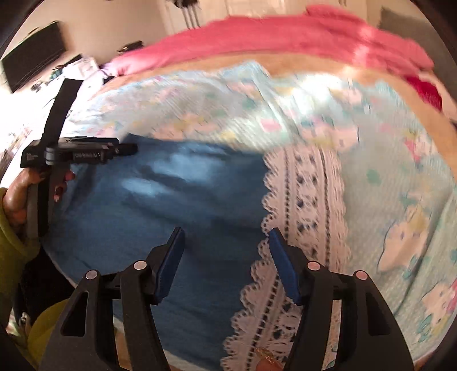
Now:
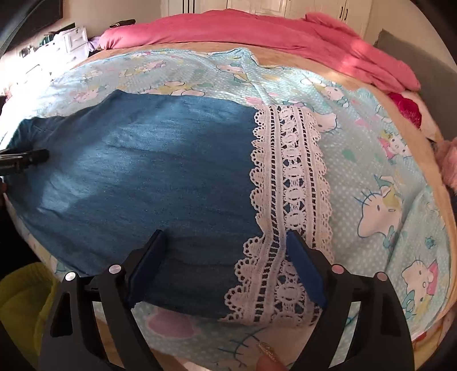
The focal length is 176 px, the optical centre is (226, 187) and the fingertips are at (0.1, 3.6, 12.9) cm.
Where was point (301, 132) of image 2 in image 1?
[319, 165]
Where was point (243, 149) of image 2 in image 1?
[259, 193]
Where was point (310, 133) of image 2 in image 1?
[329, 162]
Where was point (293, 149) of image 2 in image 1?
[309, 185]
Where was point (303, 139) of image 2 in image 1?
[322, 171]
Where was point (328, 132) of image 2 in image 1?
[350, 150]
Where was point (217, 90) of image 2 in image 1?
[231, 117]
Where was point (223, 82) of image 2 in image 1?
[236, 106]
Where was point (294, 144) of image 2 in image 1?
[311, 176]
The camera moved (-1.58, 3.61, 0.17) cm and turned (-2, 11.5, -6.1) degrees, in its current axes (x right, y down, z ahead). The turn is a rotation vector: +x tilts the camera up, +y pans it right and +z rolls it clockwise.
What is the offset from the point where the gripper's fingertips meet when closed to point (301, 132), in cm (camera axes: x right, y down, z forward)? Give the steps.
In image 1: (319, 165)
Lens distortion: too large to triangulate
Depth ≈ 14.7 cm
Right of the camera ≈ 6.9 cm
Down from the camera ≈ -5.1 cm
From the fingertips = (right, down, depth) − fingertips = (6.9, -5.1, 14.7) − (0.1, 3.6, 12.9) = (6.8, -8.7, 1.8) cm
Between the fingers? no
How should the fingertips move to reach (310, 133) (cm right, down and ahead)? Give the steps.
In image 1: (329, 162)
Lens distortion: too large to triangulate
Depth ≈ 14.7 cm
Right of the camera ≈ 7.9 cm
Down from the camera ≈ -5.2 cm
From the fingertips = (right, down, depth) − fingertips = (7.9, -5.2, 14.7) − (0.1, 3.6, 12.9) = (7.8, -8.8, 1.8) cm
Between the fingers? no
